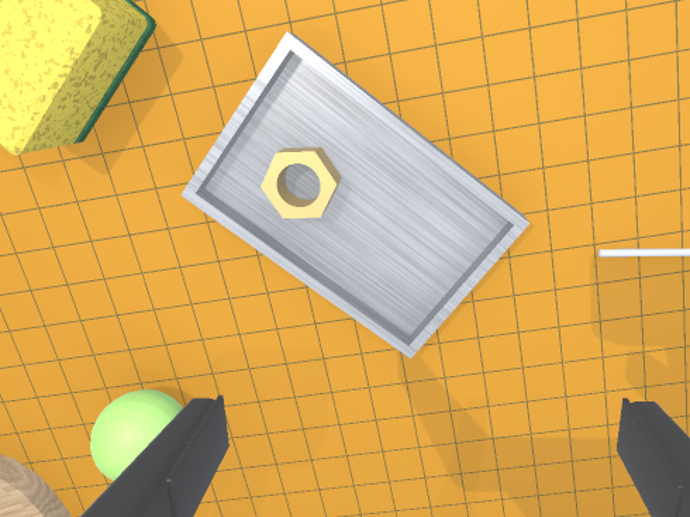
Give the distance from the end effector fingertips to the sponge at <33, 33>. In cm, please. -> 17.2cm
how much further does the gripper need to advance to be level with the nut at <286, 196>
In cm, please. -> 11.1cm
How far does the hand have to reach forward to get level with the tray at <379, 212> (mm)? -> 119mm
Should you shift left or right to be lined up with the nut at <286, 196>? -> left
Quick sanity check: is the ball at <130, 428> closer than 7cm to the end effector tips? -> no
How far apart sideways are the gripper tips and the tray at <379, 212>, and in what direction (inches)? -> left: 0.7in
